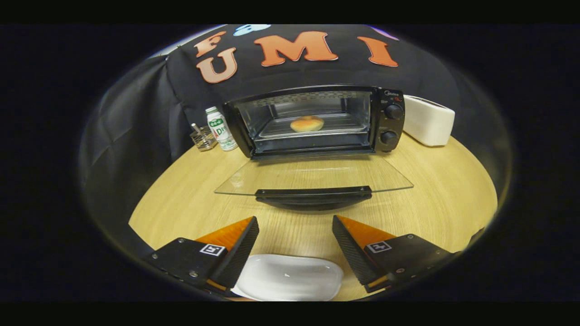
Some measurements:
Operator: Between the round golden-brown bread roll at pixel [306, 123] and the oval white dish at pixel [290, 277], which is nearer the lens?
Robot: oval white dish
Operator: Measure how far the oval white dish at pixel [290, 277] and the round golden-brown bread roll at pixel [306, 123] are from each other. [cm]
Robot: 32.1
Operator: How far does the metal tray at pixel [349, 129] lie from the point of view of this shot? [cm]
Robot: 28.1
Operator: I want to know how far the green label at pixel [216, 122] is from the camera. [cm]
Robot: 40.7
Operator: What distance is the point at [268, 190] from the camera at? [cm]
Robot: 19.9
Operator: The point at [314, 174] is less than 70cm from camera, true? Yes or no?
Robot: yes
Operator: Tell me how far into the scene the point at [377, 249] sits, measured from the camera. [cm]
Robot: 6.7
